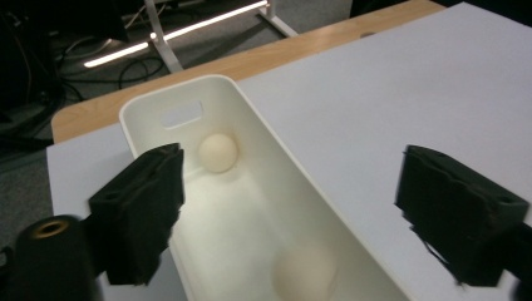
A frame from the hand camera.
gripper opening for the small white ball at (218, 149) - 4 cm
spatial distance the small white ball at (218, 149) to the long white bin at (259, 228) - 9 cm
